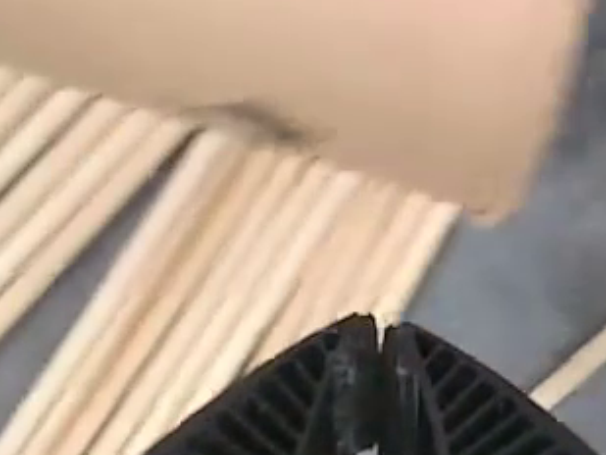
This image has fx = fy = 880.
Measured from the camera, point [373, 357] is 12.8cm away.
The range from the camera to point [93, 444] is 20.9cm.
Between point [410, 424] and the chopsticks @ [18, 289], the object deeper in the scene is the chopsticks @ [18, 289].
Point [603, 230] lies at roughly 18.9cm from the camera.
